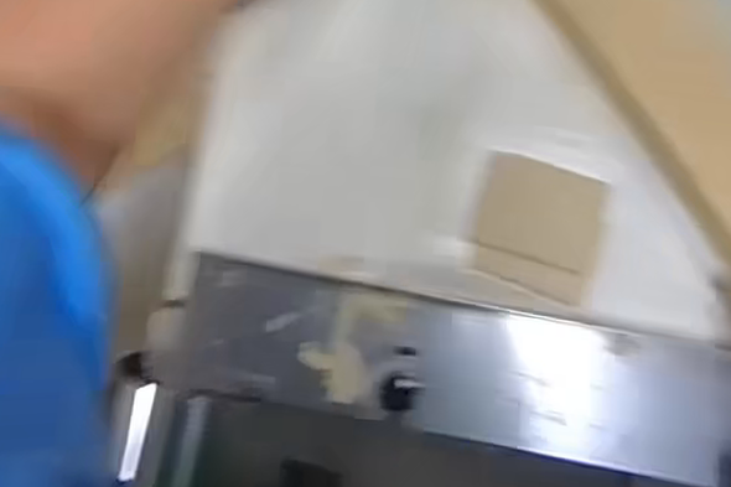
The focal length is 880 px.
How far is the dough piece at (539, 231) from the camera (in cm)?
54.5
